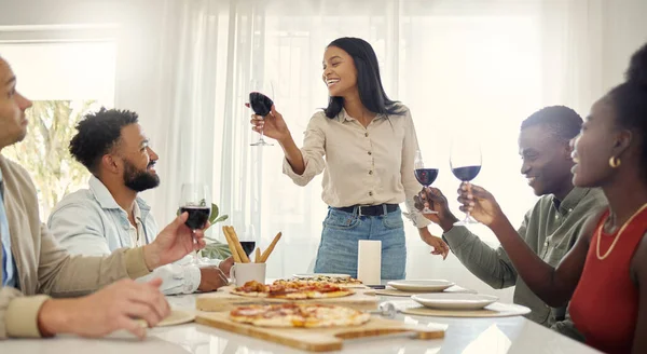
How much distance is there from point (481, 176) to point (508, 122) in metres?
0.42

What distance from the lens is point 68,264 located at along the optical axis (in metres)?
1.62

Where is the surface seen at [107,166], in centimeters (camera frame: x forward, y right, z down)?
(259, -79, -4)

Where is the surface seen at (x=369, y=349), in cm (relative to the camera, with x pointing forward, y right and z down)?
(108, 7, 26)

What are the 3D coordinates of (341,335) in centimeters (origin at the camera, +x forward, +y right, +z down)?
(109, 3, 24)

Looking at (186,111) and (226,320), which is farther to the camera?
(186,111)

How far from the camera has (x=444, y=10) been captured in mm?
4949

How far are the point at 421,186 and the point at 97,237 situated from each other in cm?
148

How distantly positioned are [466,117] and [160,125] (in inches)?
83.9

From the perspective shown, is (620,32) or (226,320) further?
(620,32)

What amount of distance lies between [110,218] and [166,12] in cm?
299

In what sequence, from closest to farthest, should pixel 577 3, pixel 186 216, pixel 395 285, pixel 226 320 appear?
pixel 226 320, pixel 186 216, pixel 395 285, pixel 577 3

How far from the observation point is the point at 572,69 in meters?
4.83

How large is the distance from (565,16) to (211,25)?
2459 millimetres

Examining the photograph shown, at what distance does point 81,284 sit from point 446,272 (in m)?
3.51

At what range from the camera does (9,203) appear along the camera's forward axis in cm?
144

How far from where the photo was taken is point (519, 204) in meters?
4.78

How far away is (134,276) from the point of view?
1602mm

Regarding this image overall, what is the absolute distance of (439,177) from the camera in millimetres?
4801

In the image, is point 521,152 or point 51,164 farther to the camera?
point 51,164

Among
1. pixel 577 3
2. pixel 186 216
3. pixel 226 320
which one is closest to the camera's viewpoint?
pixel 226 320

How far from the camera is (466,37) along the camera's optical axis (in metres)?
4.94

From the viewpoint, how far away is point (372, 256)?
223cm
